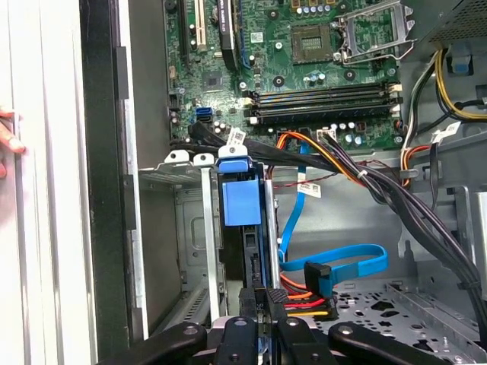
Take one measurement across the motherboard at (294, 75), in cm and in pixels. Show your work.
Actual span ≈ 24.5 cm
Endpoints: (168, 75), (398, 75)
Span in the image = 398 − 168 = 230 px
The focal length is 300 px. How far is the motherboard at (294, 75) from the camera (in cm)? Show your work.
Distance = focal length × actual span ÷ span in the image = 300 × 24.5 ÷ 230 = 32.0 cm
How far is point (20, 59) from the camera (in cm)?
36.6
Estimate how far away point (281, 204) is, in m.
0.339
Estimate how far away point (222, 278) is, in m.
0.186
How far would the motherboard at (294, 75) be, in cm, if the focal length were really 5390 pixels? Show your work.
Distance = focal length × actual span ÷ span in the image = 5390 × 24.5 ÷ 230 = 574.2 cm
